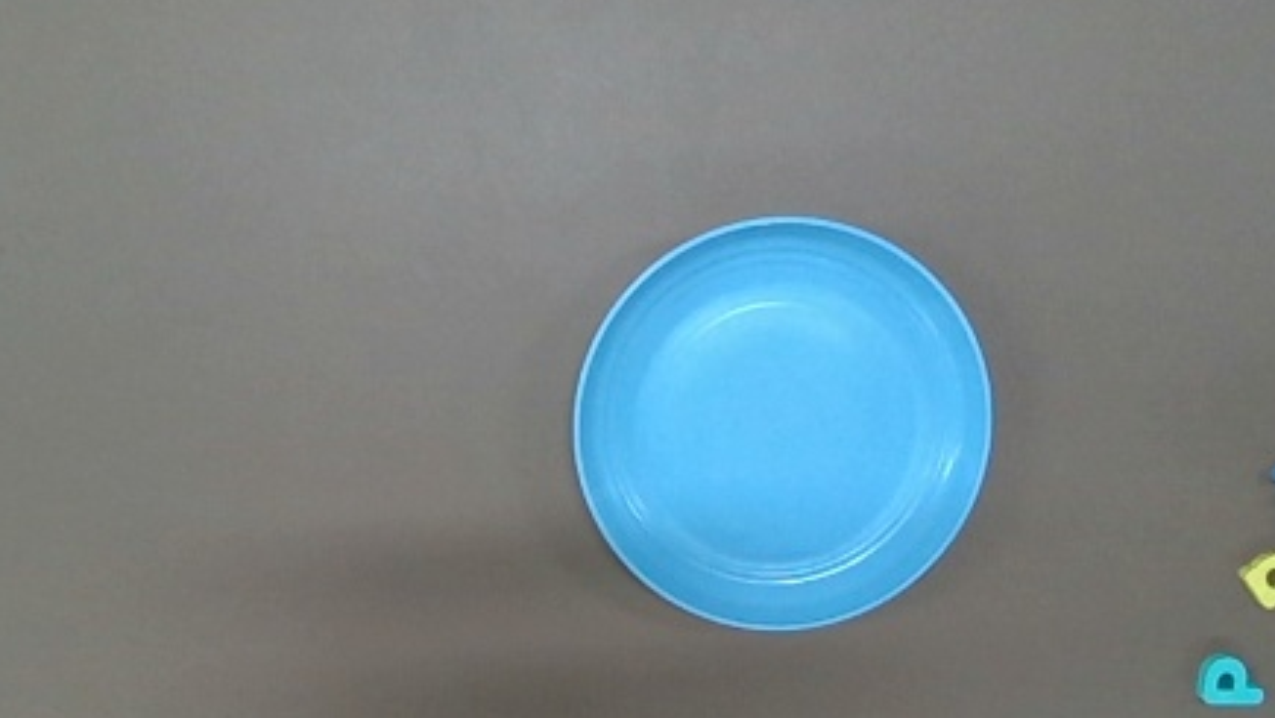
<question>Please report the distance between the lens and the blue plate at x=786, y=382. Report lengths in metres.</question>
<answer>0.550 m</answer>
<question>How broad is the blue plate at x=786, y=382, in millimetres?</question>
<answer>195 mm</answer>
